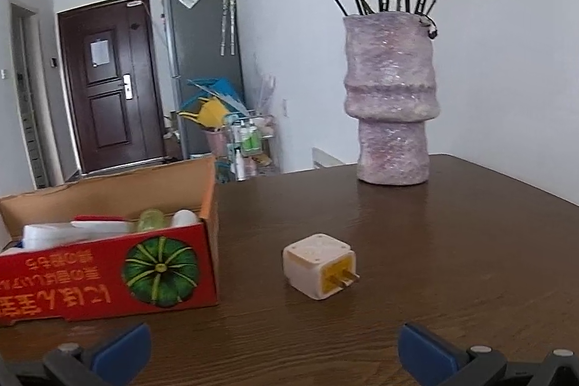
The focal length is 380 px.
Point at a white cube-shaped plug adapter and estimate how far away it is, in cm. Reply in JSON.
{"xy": [319, 263], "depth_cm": 27.1}
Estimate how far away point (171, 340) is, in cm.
25.2
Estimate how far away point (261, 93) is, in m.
2.233
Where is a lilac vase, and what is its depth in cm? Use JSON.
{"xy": [390, 78], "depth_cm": 44.2}
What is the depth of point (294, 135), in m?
1.736
